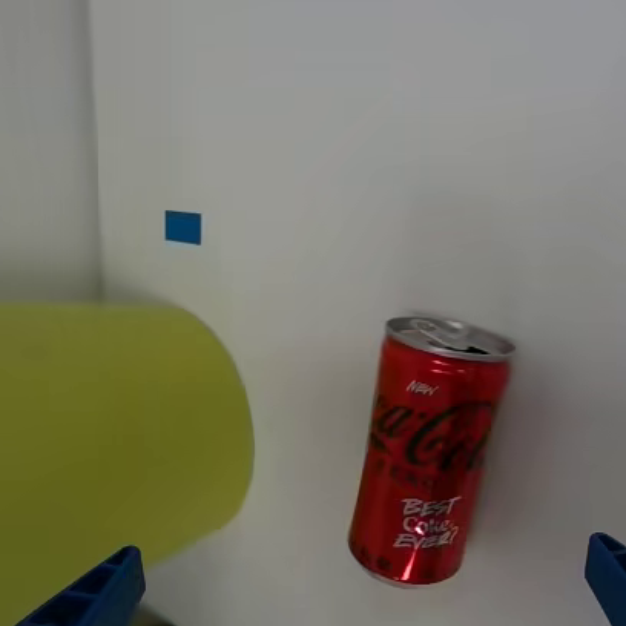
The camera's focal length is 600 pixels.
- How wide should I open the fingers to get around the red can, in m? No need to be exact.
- I'd say 0.04 m.
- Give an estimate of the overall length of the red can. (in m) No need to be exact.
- It's about 0.11 m long.
